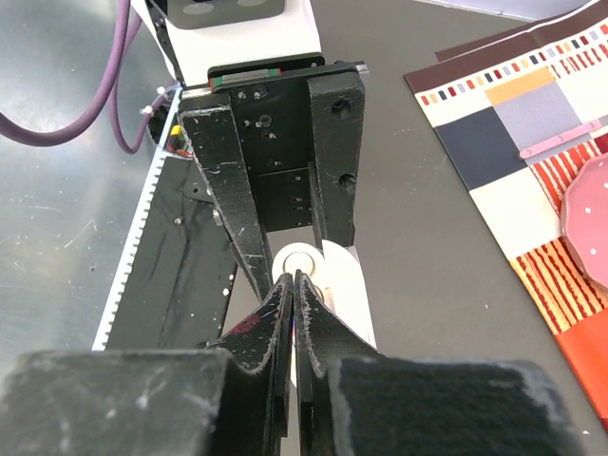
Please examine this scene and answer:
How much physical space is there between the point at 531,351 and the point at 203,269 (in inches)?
14.80

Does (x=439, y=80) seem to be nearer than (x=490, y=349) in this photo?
No

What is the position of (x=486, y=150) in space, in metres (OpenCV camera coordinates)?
(0.230, -0.101, 0.464)

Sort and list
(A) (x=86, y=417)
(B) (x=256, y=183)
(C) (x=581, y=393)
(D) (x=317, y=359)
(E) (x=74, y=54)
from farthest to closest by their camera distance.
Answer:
(E) (x=74, y=54), (C) (x=581, y=393), (B) (x=256, y=183), (D) (x=317, y=359), (A) (x=86, y=417)

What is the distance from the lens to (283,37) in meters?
0.150

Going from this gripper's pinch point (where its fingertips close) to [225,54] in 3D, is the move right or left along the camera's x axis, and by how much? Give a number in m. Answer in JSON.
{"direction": "left", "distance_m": 0.028}

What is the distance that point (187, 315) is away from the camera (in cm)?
40.4

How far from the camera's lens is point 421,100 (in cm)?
47.8

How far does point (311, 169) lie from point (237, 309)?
272 millimetres

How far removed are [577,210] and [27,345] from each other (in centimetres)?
63.9

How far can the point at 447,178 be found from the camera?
0.455 m

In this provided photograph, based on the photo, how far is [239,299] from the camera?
0.414m

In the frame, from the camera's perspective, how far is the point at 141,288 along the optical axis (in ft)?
1.338

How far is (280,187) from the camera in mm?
194

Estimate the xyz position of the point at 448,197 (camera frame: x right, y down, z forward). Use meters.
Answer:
(0.176, -0.041, 0.449)

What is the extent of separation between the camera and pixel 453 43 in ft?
1.650

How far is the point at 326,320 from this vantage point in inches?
3.77

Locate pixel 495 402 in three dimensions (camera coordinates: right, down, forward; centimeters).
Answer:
(1.7, 1.5, 3.2)

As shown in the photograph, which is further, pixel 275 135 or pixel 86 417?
pixel 275 135

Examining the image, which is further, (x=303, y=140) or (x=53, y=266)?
(x=53, y=266)

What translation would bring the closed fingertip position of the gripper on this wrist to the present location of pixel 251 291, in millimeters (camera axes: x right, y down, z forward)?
(-55, 47, 268)

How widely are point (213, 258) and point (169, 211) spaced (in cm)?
7.6

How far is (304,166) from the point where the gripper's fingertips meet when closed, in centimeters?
6.3

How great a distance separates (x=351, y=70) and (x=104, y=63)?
1.501 ft

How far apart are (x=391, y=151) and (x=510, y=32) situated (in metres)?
0.255

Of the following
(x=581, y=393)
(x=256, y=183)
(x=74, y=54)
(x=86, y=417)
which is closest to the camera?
(x=86, y=417)

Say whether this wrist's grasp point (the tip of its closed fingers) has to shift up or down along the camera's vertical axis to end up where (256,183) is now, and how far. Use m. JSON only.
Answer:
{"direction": "up", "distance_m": 0.044}
